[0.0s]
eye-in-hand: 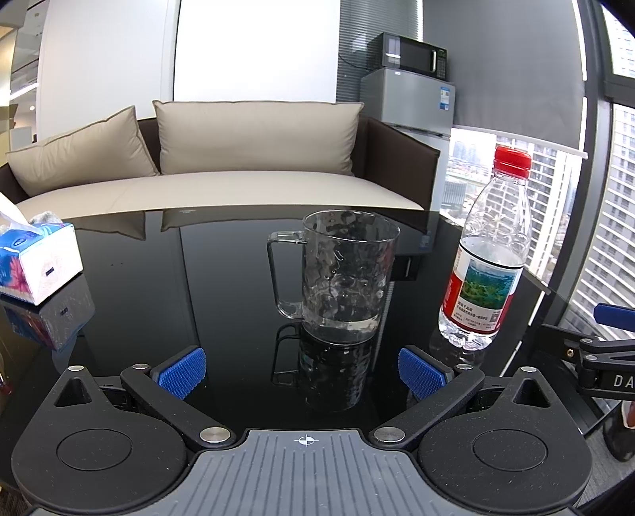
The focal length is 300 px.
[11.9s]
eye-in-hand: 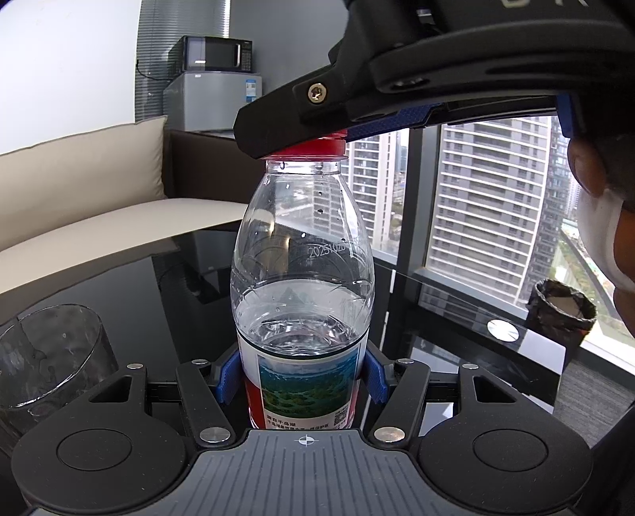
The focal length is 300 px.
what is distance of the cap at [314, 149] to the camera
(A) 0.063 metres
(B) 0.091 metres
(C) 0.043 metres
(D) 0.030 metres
(B)
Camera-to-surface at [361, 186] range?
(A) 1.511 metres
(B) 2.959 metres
(A)
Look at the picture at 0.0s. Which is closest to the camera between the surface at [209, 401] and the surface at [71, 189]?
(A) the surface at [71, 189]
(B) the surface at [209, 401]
(B)
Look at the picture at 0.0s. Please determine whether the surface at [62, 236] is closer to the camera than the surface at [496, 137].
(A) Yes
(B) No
(A)
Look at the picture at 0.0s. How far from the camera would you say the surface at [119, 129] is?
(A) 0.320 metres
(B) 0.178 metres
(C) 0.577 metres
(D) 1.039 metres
(D)
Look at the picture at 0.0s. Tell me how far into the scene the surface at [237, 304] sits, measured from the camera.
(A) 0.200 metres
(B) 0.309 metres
(B)
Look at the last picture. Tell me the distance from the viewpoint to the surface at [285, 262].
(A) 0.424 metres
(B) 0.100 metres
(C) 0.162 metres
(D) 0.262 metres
(B)
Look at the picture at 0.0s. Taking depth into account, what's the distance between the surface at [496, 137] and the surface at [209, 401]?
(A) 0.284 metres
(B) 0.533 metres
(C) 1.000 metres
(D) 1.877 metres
(D)
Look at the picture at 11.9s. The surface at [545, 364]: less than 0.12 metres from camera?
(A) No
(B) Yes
(A)
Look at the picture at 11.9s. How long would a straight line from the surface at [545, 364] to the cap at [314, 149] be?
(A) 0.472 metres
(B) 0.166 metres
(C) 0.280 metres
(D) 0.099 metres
(C)
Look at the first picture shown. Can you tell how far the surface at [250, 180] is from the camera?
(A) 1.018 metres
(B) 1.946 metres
(A)
